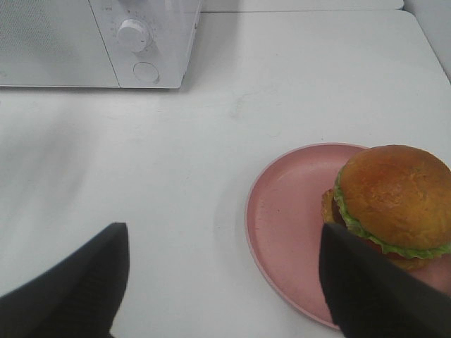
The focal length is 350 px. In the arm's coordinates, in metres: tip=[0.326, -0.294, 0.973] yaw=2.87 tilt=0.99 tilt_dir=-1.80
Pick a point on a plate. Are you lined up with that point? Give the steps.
Plate: pixel (282, 233)
Where the gripper would land if lowered straight down: below the image
Error right in the image ~ 0.053 m
Error up in the image ~ 0.107 m
Image right, in the arm's axes = (cos(yaw), sin(yaw)) = (cos(2.87), sin(2.87)) = (-0.963, 0.268)
Image up, in the arm's axes = (-sin(yaw), cos(yaw)) = (-0.268, -0.963)
Move = error right * image right + error up * image up = 0.053 * (-0.963, 0.268) + 0.107 * (-0.268, -0.963) = (-0.080, -0.089) m
Goal = tip + move = (0.326, -0.294) + (-0.080, -0.089) = (0.246, -0.383) m
Distance to move = sqrt((-0.080)**2 + (-0.089)**2) = 0.120 m
Lined up (within 0.02 m)? 0.120 >= 0.02, so no
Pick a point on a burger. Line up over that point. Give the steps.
Burger: pixel (391, 201)
Where the gripper would land if lowered straight down: below the image
Error right in the image ~ 0.127 m
Error up in the image ~ 0.089 m
Image right, in the arm's axes = (cos(yaw), sin(yaw)) = (cos(2.87), sin(2.87)) = (-0.963, 0.268)
Image up, in the arm's axes = (-sin(yaw), cos(yaw)) = (-0.268, -0.963)
Move = error right * image right + error up * image up = 0.127 * (-0.963, 0.268) + 0.089 * (-0.268, -0.963) = (-0.146, -0.052) m
Goal = tip + move = (0.326, -0.294) + (-0.146, -0.052) = (0.180, -0.346) m
Distance to move = sqrt((-0.146)**2 + (-0.052)**2) = 0.155 m
Lined up to begin with (within 0.02 m)? 0.155 >= 0.02, so no
